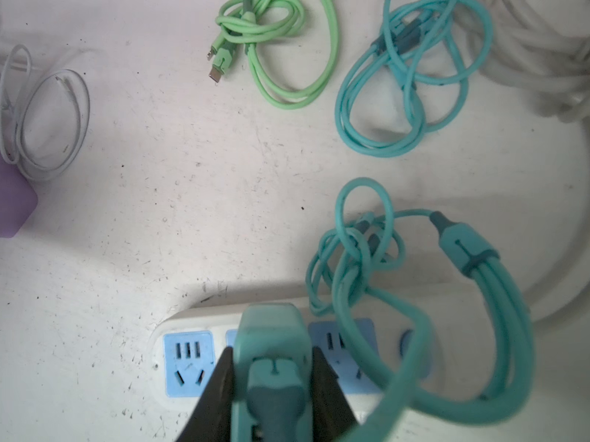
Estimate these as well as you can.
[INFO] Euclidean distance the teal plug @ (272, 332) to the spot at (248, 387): 17 millimeters
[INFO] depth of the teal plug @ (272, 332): 80 millimeters
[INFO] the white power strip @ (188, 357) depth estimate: 144 millimeters
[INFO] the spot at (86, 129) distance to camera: 206 millimeters
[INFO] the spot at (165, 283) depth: 181 millimeters
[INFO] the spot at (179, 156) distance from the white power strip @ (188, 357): 136 millimeters
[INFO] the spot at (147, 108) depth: 199 millimeters
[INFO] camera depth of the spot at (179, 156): 190 millimeters
